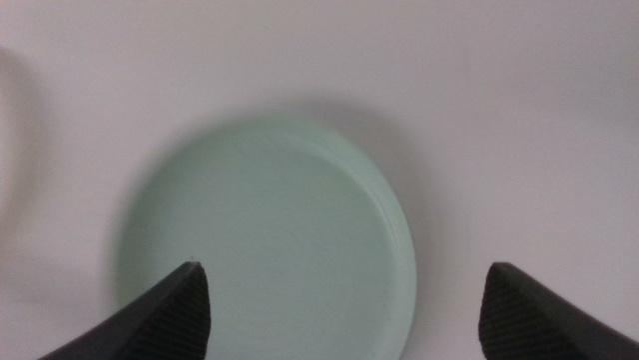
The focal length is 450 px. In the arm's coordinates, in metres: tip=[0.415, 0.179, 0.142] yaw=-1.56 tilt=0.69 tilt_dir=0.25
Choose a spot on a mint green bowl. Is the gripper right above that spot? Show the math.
Mint green bowl: pixel (270, 204)
Going straight down, the gripper lands at: (380, 318)
Offset right in the image ≈ -0.062 m
Offset up in the image ≈ 0.066 m
Image right, in the arm's axes = (cos(yaw), sin(yaw)) = (cos(-1.56), sin(-1.56)) = (0.011, -1.000)
Image up, in the arm's axes = (-sin(yaw), cos(yaw)) = (1.000, 0.011)
Move = offset right × image right + offset up × image up = -0.062 × (0.011, -1.000) + 0.066 × (1.000, 0.011) = (0.065, 0.063) m
New position = tip + move = (0.415, 0.179) + (0.065, 0.063) = (0.480, 0.242) m
Distance to move = √(0.065² + 0.063²) = 0.091 m
Lined up (within 0.02 m)? 0.091 ≥ 0.02, so no
